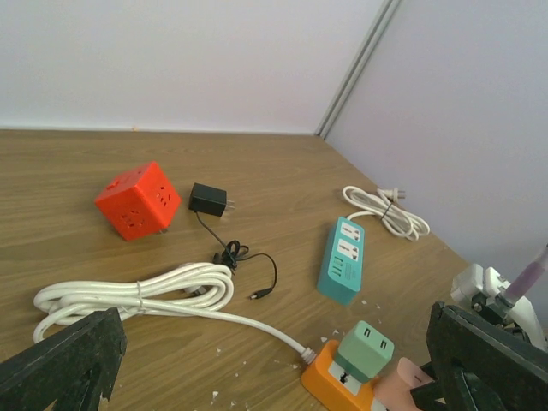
Packing a shelf left to right in the order shown in the photo, does the plug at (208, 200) go in before or after the teal power strip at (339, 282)?
Options: before | after
Answer:
before
If the teal power strip were spun around to face directly away from the plug, which side of the picture would it be facing, left or right?
Options: right | left
Answer:
right
